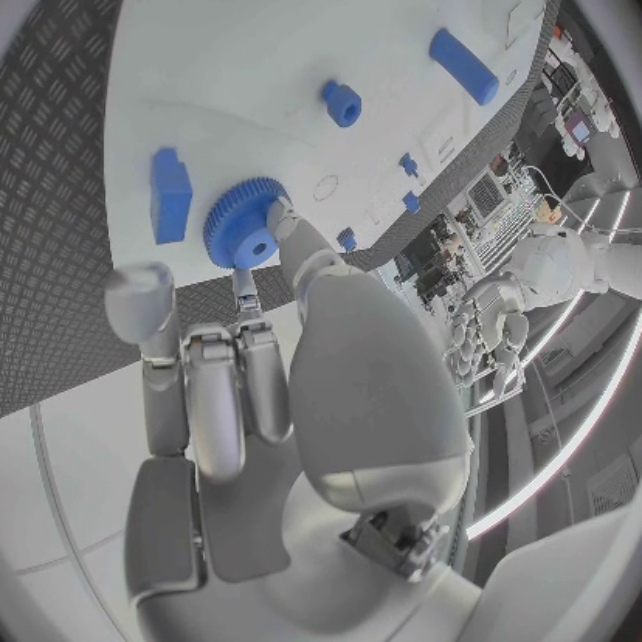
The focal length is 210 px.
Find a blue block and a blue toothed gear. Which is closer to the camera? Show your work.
Blue block: at (171, 188), depth ≈ 5.8 cm
Blue toothed gear: at (234, 231), depth ≈ 11.6 cm
Comparison: 5.8 < 11.6
Closer: blue block
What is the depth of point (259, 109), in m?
0.07
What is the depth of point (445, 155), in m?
0.22
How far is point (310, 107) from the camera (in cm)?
7.6
